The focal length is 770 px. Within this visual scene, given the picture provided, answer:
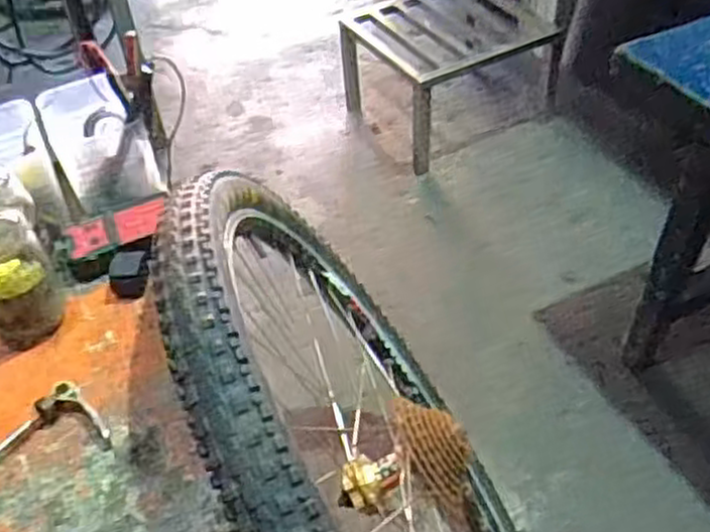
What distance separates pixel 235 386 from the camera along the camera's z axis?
458mm

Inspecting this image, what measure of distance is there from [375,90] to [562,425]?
2.899ft

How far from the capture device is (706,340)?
3.900 feet

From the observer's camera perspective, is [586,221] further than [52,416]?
Yes

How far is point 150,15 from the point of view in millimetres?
2129

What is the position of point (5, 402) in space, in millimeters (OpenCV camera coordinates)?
(-273, 107, 608)

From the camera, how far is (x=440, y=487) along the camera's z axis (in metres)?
0.693

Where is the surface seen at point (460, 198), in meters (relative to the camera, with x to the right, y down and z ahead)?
(0.205, -0.130, 1.501)

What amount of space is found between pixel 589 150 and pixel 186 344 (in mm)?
1169

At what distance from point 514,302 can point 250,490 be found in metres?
0.883

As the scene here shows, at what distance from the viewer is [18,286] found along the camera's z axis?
0.623 meters

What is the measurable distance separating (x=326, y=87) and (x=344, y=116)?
0.496 feet

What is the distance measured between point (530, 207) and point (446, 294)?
0.308m

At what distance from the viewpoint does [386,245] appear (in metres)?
1.337

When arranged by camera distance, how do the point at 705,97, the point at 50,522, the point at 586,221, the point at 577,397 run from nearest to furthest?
the point at 50,522 → the point at 705,97 → the point at 577,397 → the point at 586,221

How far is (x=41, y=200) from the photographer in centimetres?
71.7

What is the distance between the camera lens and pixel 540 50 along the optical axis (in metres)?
1.618

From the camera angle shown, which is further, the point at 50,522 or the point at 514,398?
the point at 514,398

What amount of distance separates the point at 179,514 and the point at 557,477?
660 mm

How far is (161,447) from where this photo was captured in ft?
1.879

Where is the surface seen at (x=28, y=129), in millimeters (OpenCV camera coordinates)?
(-312, -131, 734)

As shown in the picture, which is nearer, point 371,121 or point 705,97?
point 705,97

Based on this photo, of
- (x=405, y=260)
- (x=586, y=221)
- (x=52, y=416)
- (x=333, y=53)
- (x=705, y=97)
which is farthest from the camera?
(x=333, y=53)
